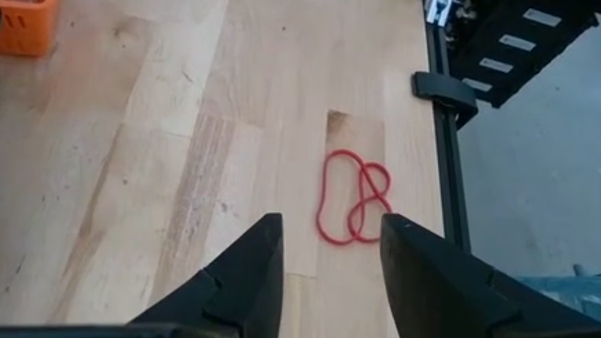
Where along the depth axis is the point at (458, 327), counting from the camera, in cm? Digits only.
6.9
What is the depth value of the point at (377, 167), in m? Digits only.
0.330
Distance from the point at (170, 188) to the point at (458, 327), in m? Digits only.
0.234
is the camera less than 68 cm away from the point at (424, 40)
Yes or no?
Yes
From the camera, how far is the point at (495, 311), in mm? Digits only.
63
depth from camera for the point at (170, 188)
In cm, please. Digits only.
27.8
